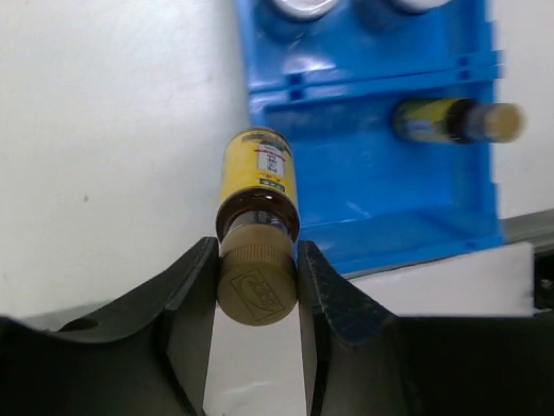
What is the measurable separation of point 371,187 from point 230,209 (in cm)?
30.3

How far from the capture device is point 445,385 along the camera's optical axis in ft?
0.099

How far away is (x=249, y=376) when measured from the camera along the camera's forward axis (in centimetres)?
47.2

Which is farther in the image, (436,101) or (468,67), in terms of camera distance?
(436,101)

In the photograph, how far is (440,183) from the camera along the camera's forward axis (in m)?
0.457

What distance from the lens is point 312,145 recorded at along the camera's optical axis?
1.406 feet

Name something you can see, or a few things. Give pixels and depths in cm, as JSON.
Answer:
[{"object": "tiny amber yellow-labelled bottle", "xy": [256, 185], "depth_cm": 17.1}]

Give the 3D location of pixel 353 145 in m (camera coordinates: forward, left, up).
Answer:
(0.435, -0.080, 0.065)

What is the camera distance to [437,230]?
0.389m

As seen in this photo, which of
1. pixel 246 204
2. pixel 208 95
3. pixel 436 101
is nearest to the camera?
pixel 246 204

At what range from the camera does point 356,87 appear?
31.4 centimetres

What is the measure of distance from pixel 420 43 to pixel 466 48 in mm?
46

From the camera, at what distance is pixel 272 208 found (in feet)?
0.550

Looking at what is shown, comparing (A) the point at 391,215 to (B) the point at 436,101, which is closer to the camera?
(B) the point at 436,101

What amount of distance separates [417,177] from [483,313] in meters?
0.190

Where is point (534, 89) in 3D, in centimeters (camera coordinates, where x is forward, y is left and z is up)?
(45.4, -28.2, 12.9)

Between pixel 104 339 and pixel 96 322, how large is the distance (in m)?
0.019

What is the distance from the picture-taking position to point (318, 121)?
0.425 m
